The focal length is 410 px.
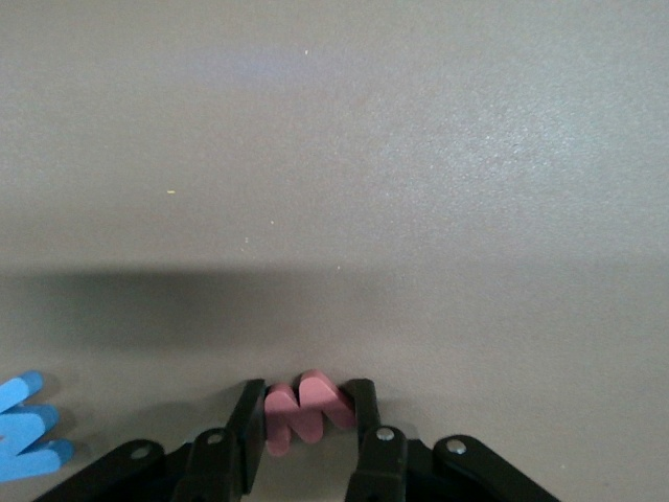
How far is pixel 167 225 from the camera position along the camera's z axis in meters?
0.154

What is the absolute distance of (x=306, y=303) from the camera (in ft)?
0.511

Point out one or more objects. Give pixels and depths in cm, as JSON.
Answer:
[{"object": "pink-red letter", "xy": [305, 416], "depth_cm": 15.1}]

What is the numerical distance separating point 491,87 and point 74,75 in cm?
15.6

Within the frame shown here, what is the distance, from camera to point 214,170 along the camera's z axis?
0.500 feet

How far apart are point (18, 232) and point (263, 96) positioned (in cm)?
10.8

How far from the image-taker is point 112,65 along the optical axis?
0.150 m

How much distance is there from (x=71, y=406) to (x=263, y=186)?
0.381 ft

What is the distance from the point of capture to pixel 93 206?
15.3 cm

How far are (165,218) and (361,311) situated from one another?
0.083 metres

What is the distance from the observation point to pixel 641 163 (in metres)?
0.152

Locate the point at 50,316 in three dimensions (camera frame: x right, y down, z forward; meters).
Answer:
(-0.112, 0.025, 0.156)

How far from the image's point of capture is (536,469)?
0.160m

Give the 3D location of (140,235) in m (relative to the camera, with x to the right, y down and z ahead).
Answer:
(-0.075, -0.006, 0.154)

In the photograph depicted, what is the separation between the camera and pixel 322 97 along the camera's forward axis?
0.150m

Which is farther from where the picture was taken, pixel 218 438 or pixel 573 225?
pixel 573 225

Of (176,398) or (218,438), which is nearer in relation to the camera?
(218,438)
